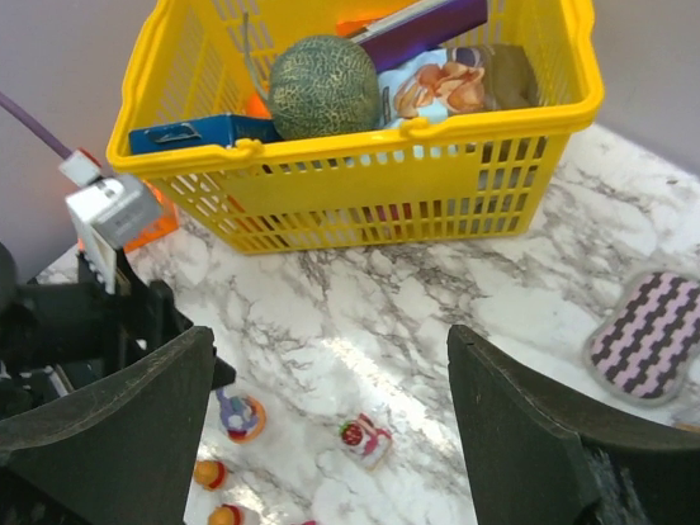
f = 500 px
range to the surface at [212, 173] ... 49 centimetres
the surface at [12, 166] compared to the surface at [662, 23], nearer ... the surface at [662, 23]
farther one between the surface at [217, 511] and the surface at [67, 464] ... the surface at [217, 511]
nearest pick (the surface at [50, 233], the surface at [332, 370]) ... the surface at [332, 370]
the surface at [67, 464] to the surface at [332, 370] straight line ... 52 centimetres
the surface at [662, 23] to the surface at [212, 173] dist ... 49 centimetres
